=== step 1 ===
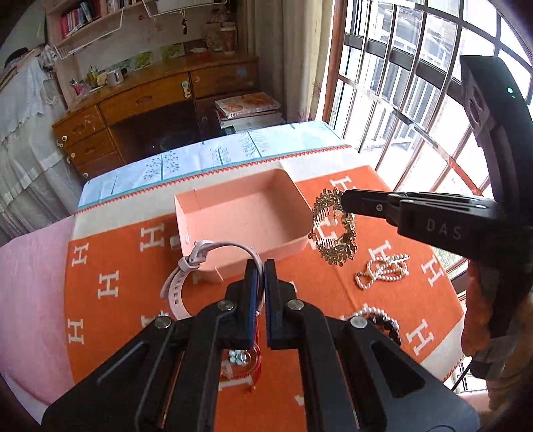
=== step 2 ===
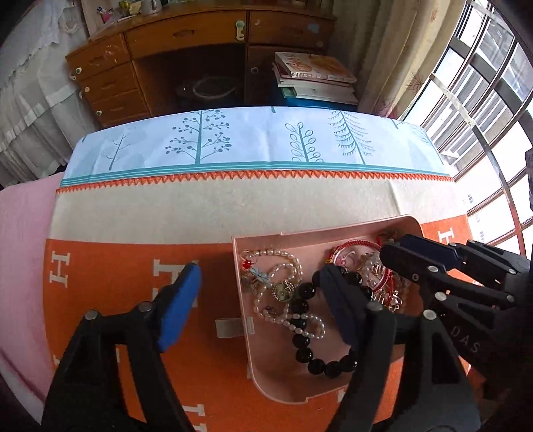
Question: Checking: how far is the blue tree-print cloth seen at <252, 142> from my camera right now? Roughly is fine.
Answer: 24 cm

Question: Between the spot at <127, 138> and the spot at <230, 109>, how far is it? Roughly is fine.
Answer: 16 cm

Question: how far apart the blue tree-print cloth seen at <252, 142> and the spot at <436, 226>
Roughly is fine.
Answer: 28 cm

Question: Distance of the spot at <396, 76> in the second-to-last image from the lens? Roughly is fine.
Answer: 45 cm

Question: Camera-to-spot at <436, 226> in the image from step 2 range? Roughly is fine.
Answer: 21 cm

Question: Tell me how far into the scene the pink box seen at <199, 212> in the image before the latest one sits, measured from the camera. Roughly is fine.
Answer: 32 cm

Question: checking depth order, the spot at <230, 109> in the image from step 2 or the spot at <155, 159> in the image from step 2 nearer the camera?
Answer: The spot at <155, 159> in the image from step 2

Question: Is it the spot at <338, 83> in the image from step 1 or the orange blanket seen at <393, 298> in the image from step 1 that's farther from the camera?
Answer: The spot at <338, 83> in the image from step 1

